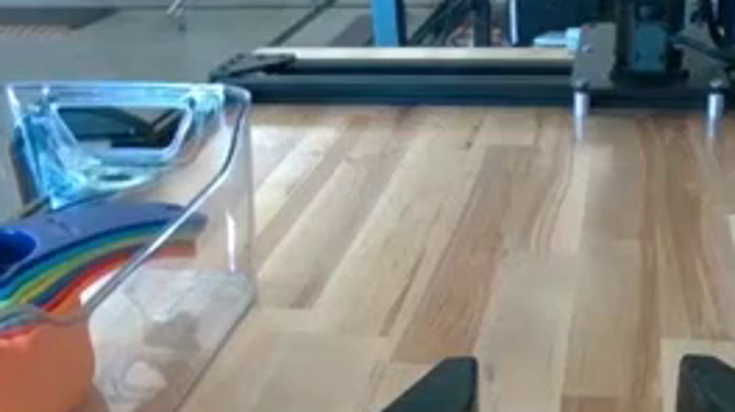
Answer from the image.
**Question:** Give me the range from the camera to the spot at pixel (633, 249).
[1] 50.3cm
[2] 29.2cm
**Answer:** [1] 50.3cm

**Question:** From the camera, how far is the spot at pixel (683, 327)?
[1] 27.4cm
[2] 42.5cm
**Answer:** [2] 42.5cm

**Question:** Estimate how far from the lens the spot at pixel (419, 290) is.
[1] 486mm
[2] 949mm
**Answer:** [1] 486mm

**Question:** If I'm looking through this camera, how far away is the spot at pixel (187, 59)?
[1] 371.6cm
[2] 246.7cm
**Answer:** [1] 371.6cm

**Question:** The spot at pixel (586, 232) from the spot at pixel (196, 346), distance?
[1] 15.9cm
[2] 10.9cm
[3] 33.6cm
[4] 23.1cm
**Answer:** [4] 23.1cm

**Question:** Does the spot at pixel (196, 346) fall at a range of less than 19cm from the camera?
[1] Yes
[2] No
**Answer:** [2] No

